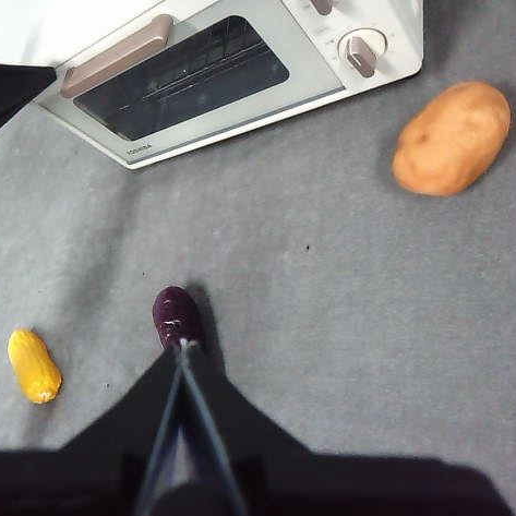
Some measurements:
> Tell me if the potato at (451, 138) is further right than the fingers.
yes
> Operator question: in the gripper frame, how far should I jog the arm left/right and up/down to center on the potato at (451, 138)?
right by 0.189 meters, up by 0.026 meters
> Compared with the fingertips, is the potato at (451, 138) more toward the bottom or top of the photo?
top
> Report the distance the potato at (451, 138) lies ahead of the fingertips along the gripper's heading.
0.244 meters
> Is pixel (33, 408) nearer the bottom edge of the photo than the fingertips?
yes
